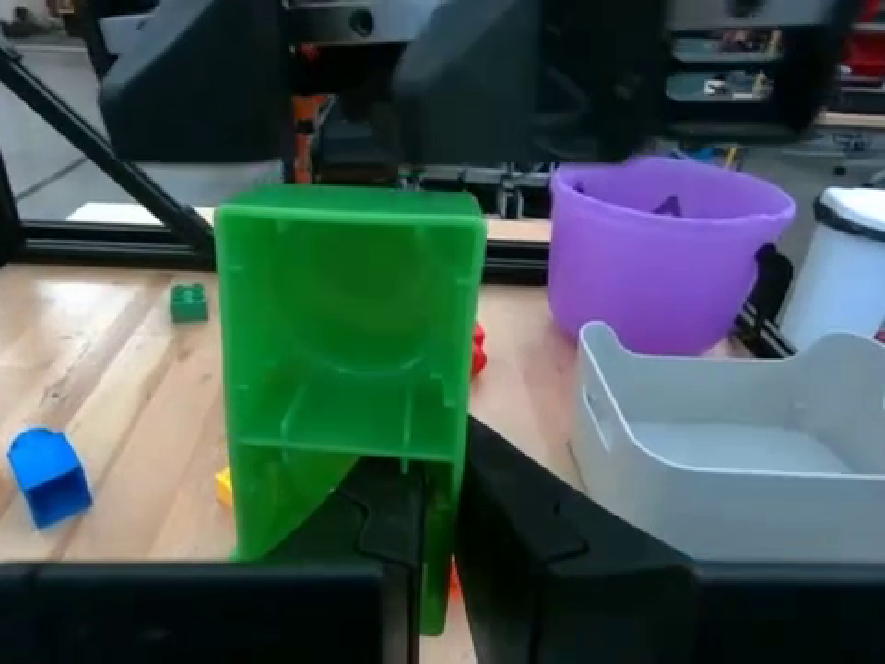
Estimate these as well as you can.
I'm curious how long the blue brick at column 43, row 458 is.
2.2 inches
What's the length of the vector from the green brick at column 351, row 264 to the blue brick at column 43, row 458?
12.7 inches
